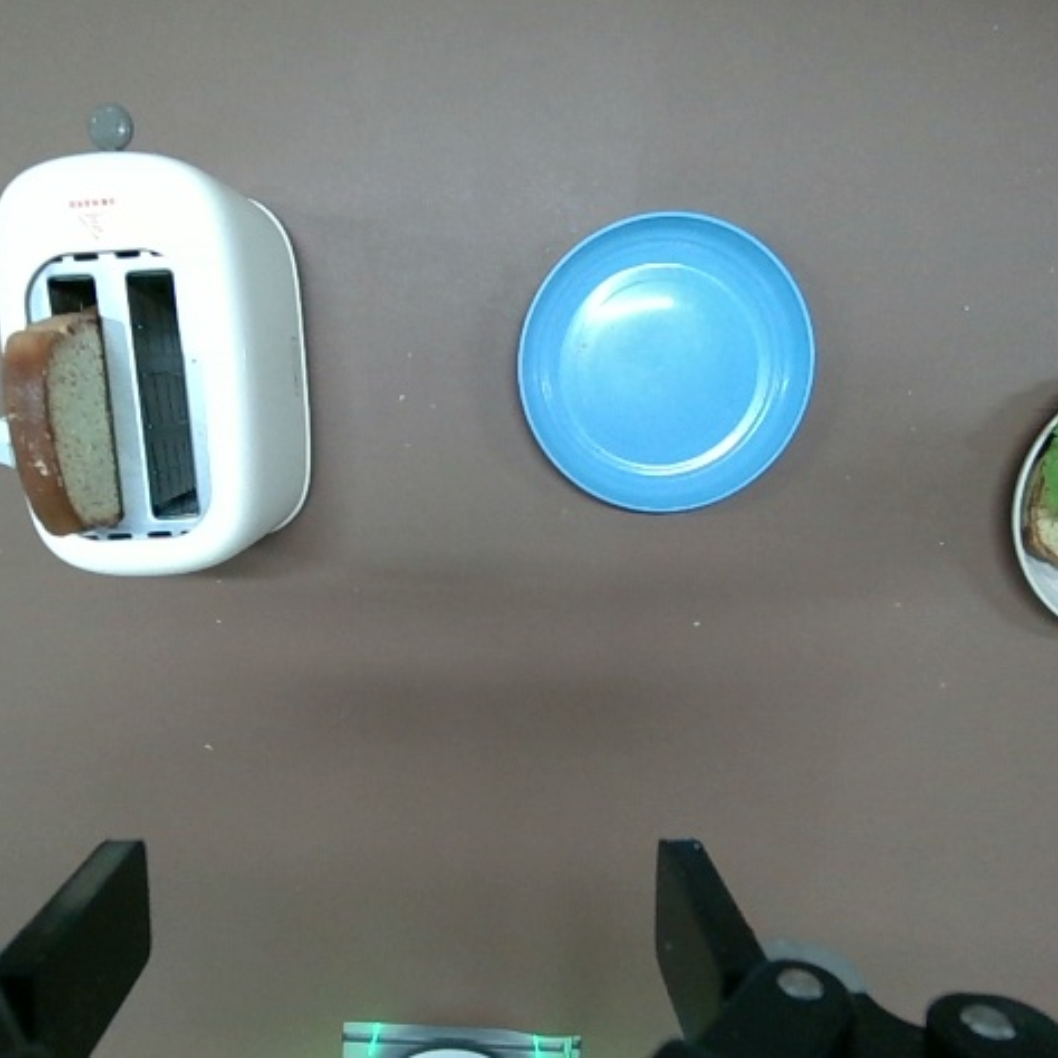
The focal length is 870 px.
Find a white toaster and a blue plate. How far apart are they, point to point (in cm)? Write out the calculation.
White toaster: pixel (137, 237), depth ≈ 43.6 cm
Blue plate: pixel (668, 342), depth ≈ 59.1 cm
Gap across the image ≈ 30.7 cm
Depth gap = 59.1 - 43.6 = 15.5 cm
Straight-line distance = √(gap across the image² + depth gap²) = √(30.7² + 15.5²) = 34.4 cm
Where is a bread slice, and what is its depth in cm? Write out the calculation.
Pixel: (54, 360)
Edge pixels: (47, 320), (73, 531)
Size in pixels = √((73 - 47)² + (531 - 320)²) = 213 px
Actual size ≈ 9.9 cm
Depth = focal length · actual size / size in pixels = 870 · 9.9 / 213 = 40.4 cm
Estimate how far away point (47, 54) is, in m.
0.573
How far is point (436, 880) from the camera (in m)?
0.679
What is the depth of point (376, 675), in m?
0.648
